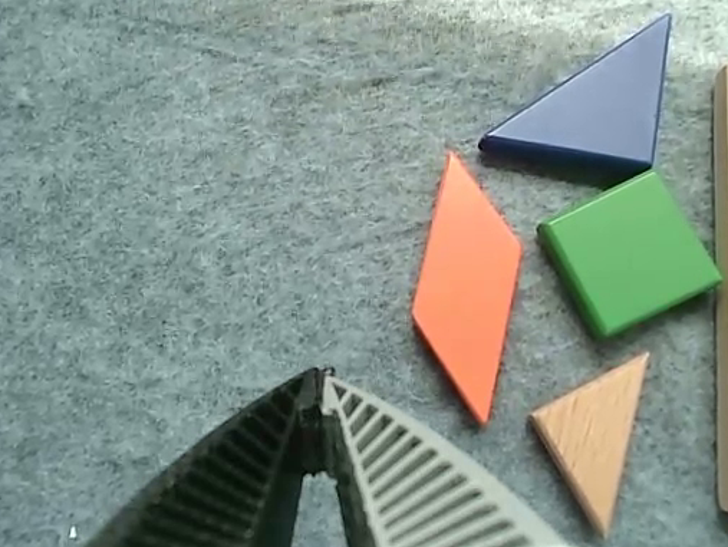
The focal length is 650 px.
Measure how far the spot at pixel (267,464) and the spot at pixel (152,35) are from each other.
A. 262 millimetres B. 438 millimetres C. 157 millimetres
C. 157 millimetres
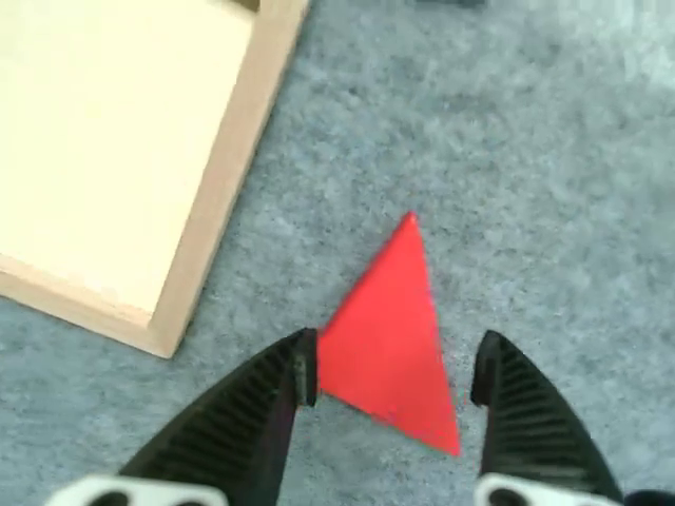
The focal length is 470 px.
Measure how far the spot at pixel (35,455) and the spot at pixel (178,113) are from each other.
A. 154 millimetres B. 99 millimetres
A. 154 millimetres
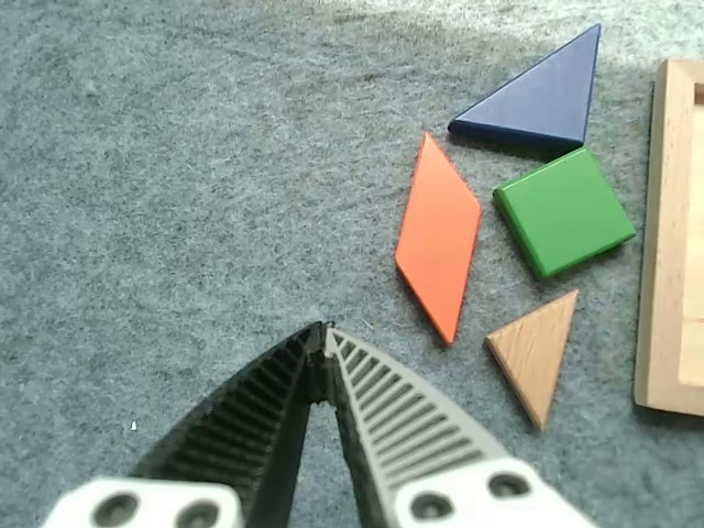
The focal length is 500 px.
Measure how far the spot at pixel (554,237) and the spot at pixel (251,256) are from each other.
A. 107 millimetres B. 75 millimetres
A. 107 millimetres
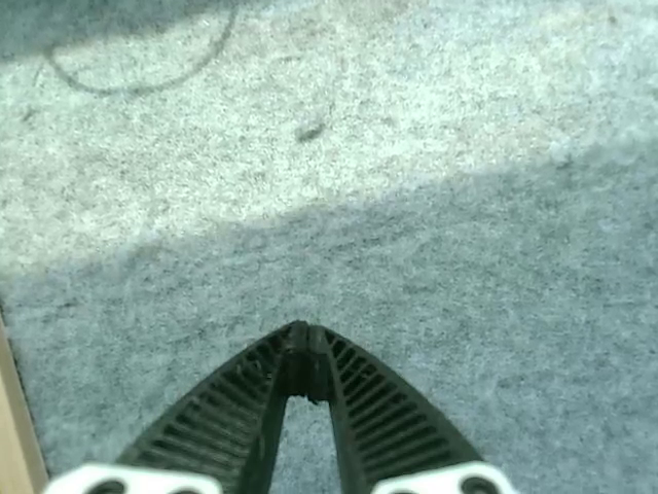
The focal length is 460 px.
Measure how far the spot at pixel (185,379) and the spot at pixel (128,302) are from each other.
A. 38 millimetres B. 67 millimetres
A. 38 millimetres
